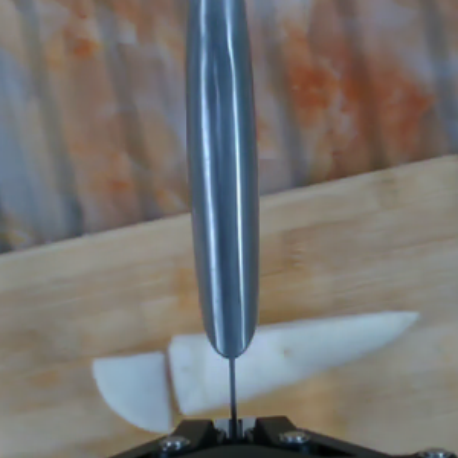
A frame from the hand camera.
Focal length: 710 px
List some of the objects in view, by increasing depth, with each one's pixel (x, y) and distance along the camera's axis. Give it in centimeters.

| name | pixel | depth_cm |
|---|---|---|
| white radish piece | [283, 354] | 32.0 |
| white radish piece | [135, 388] | 33.6 |

